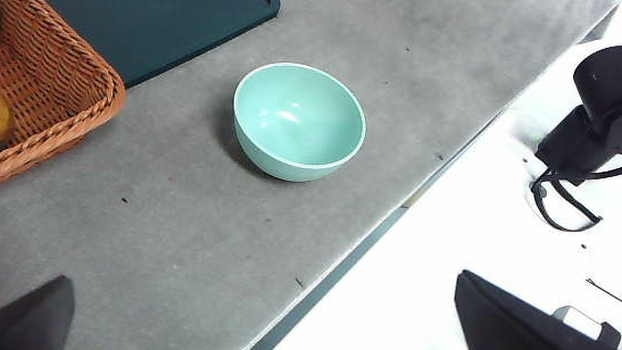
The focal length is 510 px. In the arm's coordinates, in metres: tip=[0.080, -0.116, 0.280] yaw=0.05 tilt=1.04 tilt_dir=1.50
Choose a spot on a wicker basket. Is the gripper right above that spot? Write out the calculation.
Wicker basket: at (65, 77)
Spot straight below the gripper: below the image
Error right in the image: about -0.132 m
Error up in the image: about 0.273 m
Image right, in the arm's axes = (cos(yaw), sin(yaw)) = (cos(0.05), sin(0.05)) = (0.999, 0.050)
Image up, in the arm's axes = (-sin(yaw), cos(yaw)) = (-0.050, 0.999)
Move = error right * image right + error up * image up = -0.132 * (0.999, 0.050) + 0.273 * (-0.050, 0.999) = (-0.146, 0.266) m
Goal = tip + move = (0.080, -0.116) + (-0.146, 0.266) = (-0.066, 0.150) m
Length of the move = sqrt((-0.146)^2 + 0.266^2) = 0.303 m
Lined up (within 0.02 m)? 0.303 >= 0.02, so no
